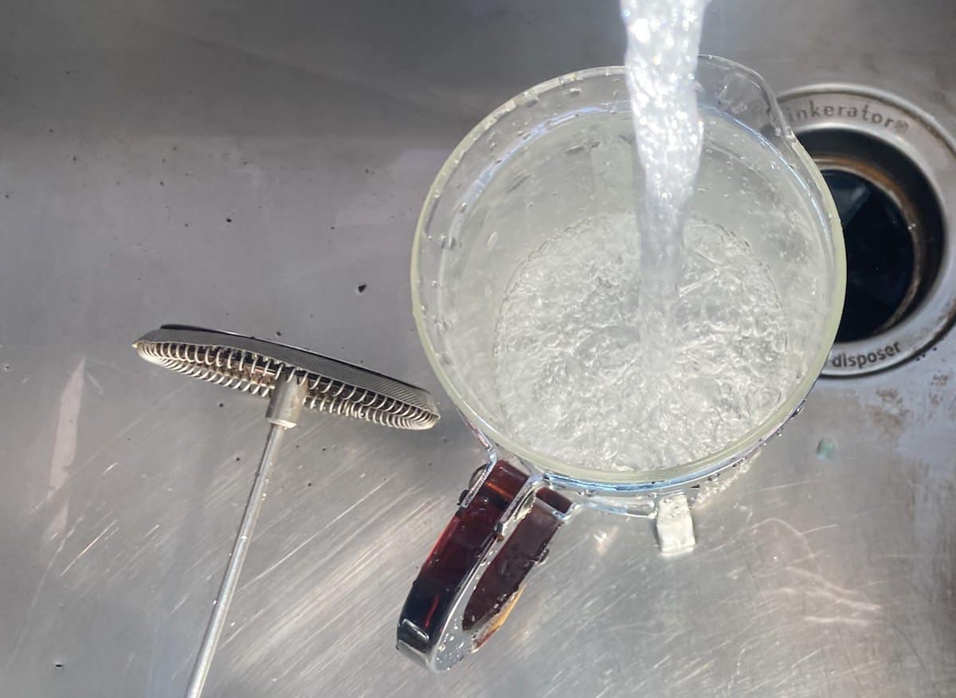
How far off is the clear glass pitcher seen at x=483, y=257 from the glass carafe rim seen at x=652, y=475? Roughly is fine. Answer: ~9 cm
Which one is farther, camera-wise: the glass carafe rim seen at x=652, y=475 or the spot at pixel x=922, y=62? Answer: Looks like the spot at pixel x=922, y=62.
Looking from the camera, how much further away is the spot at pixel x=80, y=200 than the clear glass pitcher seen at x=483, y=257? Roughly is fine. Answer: Roughly 7 cm.
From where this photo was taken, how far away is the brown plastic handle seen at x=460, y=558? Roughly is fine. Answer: 34 cm from the camera.
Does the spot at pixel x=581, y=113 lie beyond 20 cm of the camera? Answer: Yes
